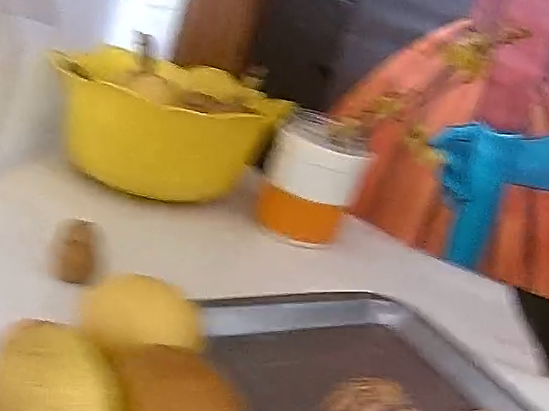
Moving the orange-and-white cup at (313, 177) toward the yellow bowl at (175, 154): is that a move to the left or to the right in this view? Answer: Left
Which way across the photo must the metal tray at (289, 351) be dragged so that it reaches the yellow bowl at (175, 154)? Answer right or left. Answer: Left
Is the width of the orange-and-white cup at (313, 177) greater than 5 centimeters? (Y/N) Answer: Y
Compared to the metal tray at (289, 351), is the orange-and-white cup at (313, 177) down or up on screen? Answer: Up
